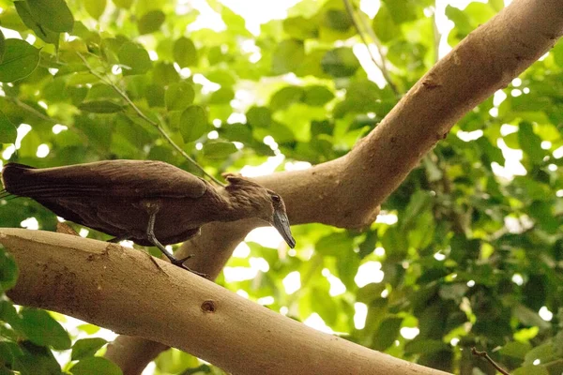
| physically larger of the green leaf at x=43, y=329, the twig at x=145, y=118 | the twig |
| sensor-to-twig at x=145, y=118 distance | 1.96 m |
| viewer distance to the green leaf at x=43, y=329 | 1.58 m |
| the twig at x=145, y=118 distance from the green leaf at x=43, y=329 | 0.52 m |
